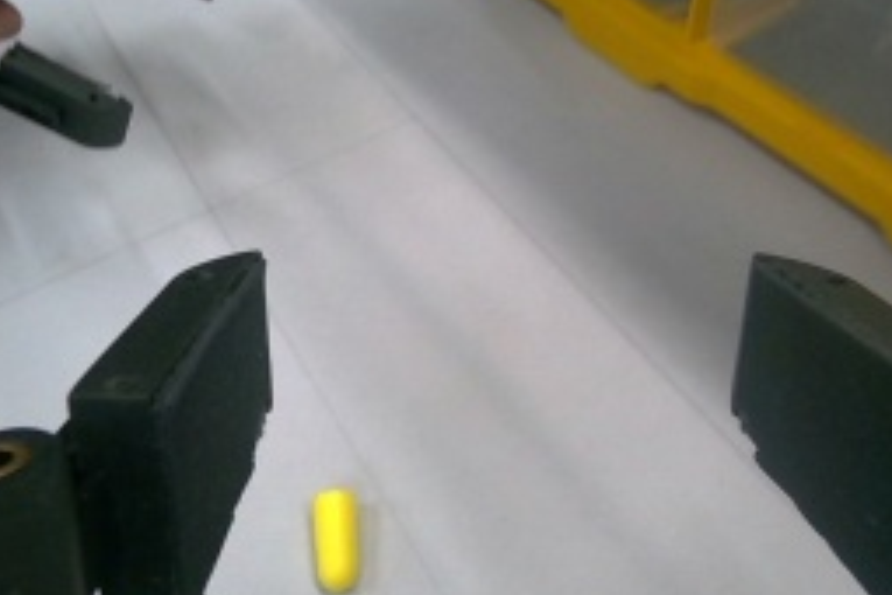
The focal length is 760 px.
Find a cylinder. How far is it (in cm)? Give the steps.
Position in the image: (334, 537)
Edges: (335, 488), (335, 593)
Size in pixels = 593 - 488 = 105 px
Real size: about 2.6 cm
Depth = focal length * real size / size in pixels = 760 * 2.6 / 105 = 18.8 cm
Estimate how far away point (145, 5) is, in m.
0.387
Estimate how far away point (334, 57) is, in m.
0.350
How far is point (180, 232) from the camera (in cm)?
28.7
